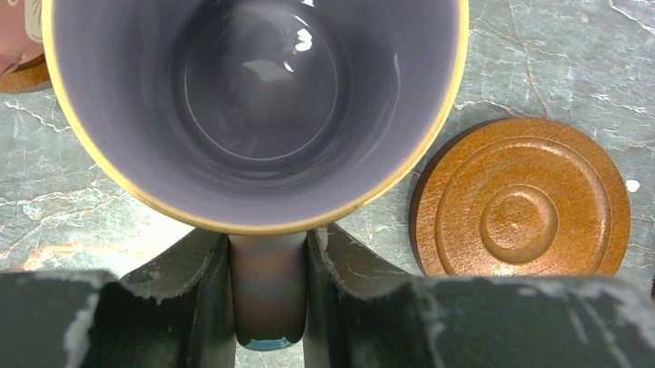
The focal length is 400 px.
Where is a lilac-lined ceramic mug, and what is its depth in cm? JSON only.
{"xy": [255, 48], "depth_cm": 13.4}
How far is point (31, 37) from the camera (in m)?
0.17
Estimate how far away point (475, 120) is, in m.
0.21
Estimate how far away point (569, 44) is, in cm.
20.5
